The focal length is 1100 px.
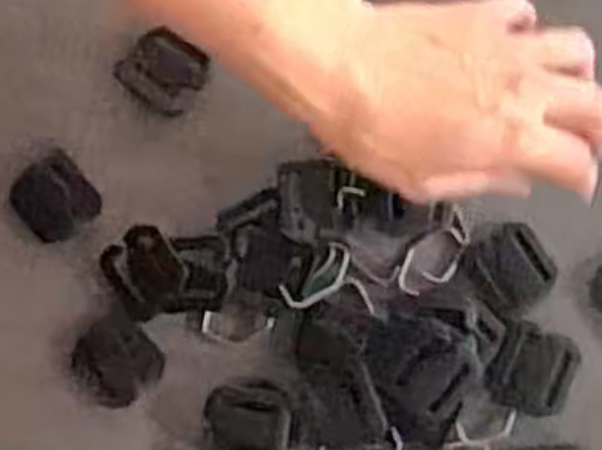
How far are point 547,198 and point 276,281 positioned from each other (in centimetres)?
13.1

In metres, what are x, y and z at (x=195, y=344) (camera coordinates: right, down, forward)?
(-0.048, 0.055, 0.510)

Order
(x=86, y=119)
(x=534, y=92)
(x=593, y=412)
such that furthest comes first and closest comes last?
1. (x=86, y=119)
2. (x=593, y=412)
3. (x=534, y=92)

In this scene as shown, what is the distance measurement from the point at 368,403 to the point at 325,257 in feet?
0.226

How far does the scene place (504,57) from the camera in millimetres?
397

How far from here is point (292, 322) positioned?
0.506 m

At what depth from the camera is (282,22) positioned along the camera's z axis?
34.9 cm

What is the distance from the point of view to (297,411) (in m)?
0.500

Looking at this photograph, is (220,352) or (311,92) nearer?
(311,92)

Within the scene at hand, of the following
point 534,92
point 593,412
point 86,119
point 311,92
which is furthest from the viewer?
point 86,119

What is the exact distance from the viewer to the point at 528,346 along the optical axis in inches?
19.41

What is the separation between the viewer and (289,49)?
1.154ft

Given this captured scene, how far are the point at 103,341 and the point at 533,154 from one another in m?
0.228

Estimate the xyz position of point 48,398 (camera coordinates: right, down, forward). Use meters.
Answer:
(-0.117, 0.081, 0.525)

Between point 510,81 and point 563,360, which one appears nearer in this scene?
point 510,81

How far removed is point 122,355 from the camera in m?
0.516

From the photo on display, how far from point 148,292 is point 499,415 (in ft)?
0.559

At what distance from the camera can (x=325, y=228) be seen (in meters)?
0.506

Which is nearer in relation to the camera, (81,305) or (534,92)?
(534,92)

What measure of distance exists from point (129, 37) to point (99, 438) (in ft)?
0.626

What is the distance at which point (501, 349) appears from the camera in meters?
0.493

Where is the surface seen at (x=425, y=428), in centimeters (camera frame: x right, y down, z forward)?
(5.6, 9.1, 49.2)

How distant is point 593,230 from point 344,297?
11.9 centimetres
